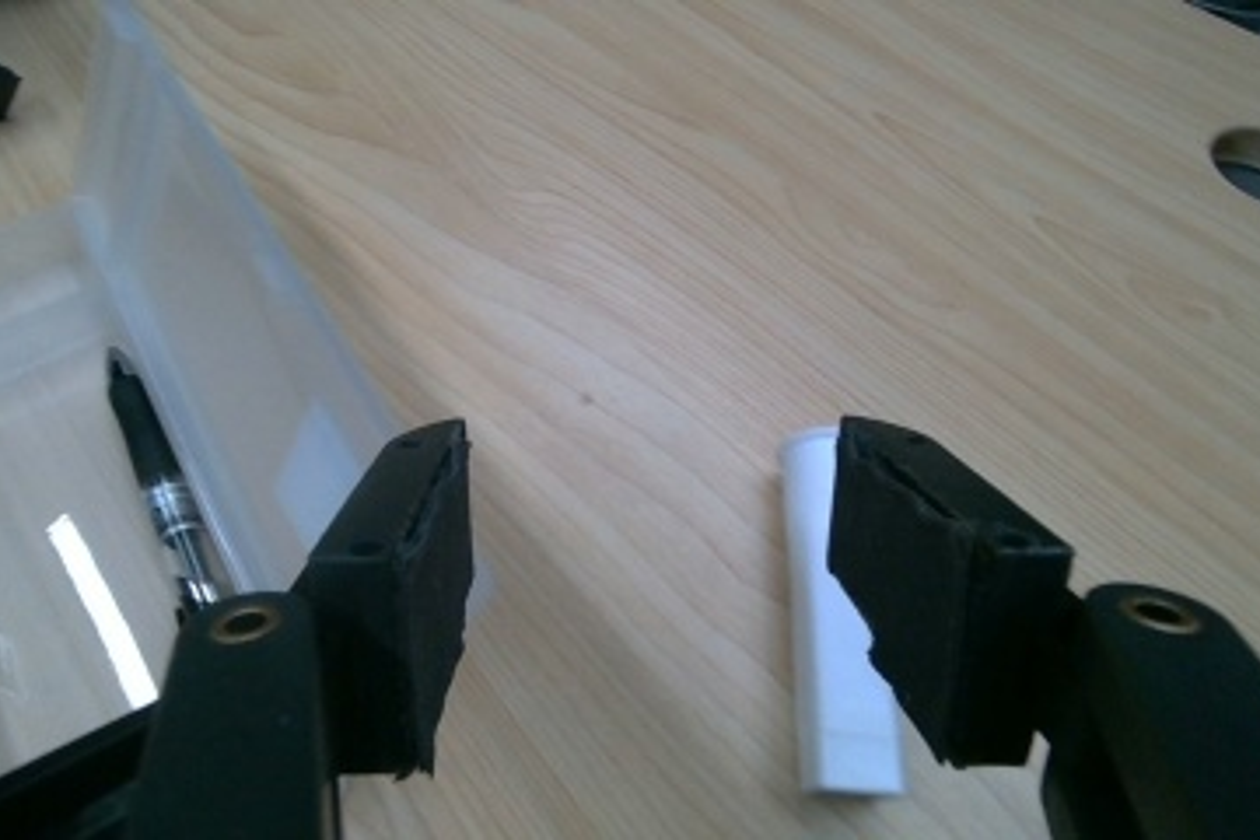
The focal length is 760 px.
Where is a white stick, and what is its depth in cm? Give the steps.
Position in the image: (841, 719)
Endpoints: (825, 427), (853, 794)
Size in pixels = √((853 − 825)² + (794 − 427)²) = 368 px
Physical size ≈ 8.8 cm
Depth = focal length × physical size ÷ size in pixels = 760 × 8.8 ÷ 368 = 18.2 cm
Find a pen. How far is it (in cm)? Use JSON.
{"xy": [162, 488], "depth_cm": 20.5}
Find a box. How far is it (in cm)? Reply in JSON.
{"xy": [201, 299], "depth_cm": 25.1}
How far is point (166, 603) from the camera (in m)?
0.199
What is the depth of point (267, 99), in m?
0.306
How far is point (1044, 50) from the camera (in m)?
0.335
